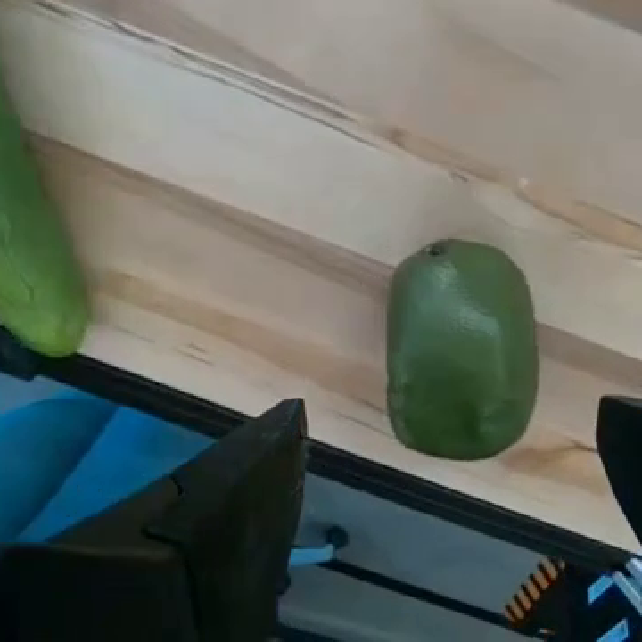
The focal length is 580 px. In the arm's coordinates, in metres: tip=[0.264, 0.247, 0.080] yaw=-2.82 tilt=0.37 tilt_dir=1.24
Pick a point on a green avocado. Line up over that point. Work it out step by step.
Green avocado: pixel (462, 348)
Spot straight below the gripper: (489, 264)
Error right in the image ≈ -0.004 m
Error up in the image ≈ -0.018 m
Image right, in the arm's axes = (cos(yaw), sin(yaw)) = (cos(-2.82), sin(-2.82)) = (-0.949, -0.316)
Image up, in the arm's axes = (-sin(yaw), cos(yaw)) = (0.316, -0.949)
Move = error right × image right + error up × image up = -0.004 × (-0.949, -0.316) + (-0.018) × (0.316, -0.949) = (-0.002, 0.018) m
New position = tip + move = (0.264, 0.247) + (-0.002, 0.018) = (0.262, 0.265) m
Distance to move = √((-0.002)² + 0.018²) = 0.018 m
Lined up before moving (within 0.02 m)? 0.018 < 0.02, so yes
